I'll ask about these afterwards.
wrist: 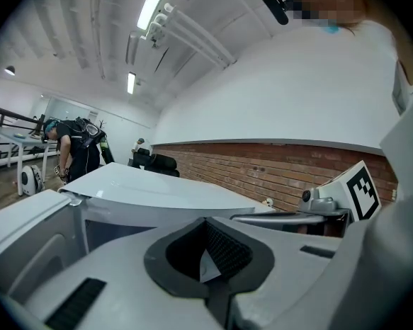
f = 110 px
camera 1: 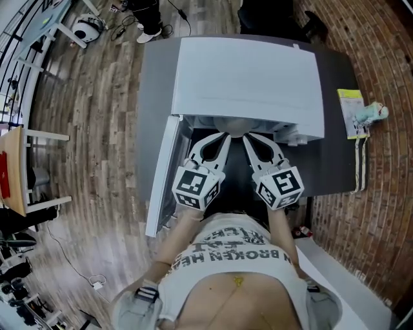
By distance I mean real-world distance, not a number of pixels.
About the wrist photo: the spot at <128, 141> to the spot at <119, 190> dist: 454 cm
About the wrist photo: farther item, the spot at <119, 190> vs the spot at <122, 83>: The spot at <122, 83>
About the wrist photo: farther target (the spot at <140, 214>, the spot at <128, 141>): The spot at <128, 141>
